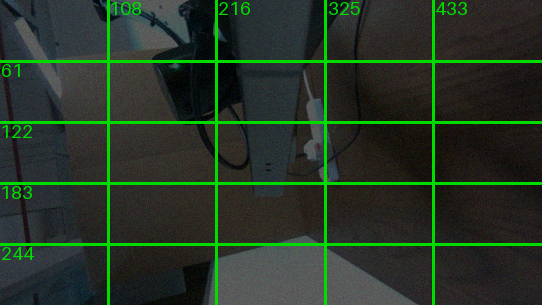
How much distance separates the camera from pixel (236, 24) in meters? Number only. 0.064
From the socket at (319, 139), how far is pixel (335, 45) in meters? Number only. 0.221
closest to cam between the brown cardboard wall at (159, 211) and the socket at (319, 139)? socket
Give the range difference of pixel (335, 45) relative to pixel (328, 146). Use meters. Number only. -0.110
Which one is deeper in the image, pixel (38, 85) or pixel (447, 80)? pixel (38, 85)
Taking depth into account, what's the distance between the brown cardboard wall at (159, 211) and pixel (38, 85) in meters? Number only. 2.605
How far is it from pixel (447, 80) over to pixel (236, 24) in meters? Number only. 0.334
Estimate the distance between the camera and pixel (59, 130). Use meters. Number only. 2.735
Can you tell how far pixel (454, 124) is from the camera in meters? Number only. 0.318
